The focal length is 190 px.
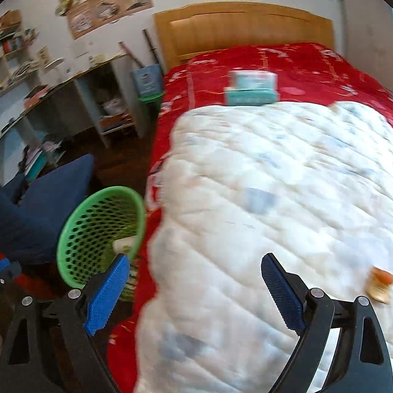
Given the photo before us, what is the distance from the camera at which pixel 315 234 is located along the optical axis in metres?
0.194

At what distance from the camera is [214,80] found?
2.231 feet

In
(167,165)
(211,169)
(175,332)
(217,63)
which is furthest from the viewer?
(217,63)

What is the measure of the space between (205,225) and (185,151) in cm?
18.1

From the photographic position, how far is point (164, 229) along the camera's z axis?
0.245m

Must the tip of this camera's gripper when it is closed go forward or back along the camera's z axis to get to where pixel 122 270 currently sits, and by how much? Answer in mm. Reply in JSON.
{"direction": "back", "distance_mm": 30}

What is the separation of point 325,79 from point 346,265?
114.4cm

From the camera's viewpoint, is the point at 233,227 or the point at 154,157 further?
the point at 154,157

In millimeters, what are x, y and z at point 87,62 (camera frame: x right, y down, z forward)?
(-1063, -1339, 1236)

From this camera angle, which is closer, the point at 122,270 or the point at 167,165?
the point at 122,270

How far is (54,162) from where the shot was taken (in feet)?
5.154

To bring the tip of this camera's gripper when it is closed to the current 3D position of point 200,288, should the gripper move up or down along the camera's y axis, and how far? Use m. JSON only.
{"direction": "down", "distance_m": 0.049}

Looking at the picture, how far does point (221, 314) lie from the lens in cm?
15.0

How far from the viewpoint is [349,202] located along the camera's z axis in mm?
216

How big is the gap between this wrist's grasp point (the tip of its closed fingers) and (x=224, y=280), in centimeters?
6.7

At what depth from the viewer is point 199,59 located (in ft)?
3.780

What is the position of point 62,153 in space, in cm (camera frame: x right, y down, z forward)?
(-157.1, -53.2, 174.3)

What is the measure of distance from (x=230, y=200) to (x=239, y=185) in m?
0.029

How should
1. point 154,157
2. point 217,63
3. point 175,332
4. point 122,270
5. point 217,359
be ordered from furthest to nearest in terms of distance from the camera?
point 217,63
point 154,157
point 175,332
point 217,359
point 122,270

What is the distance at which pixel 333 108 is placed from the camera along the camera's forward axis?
417mm

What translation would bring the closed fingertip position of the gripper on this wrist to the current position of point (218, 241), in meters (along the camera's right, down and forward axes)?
(0.025, 0.006, 0.071)

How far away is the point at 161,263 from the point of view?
215mm

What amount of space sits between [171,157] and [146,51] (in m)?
1.631

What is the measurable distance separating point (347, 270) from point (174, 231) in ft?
0.736

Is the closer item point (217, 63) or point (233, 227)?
point (233, 227)

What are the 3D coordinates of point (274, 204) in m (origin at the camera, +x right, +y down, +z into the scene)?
(0.100, 0.009, 0.227)

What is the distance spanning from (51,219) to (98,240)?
0.170 m
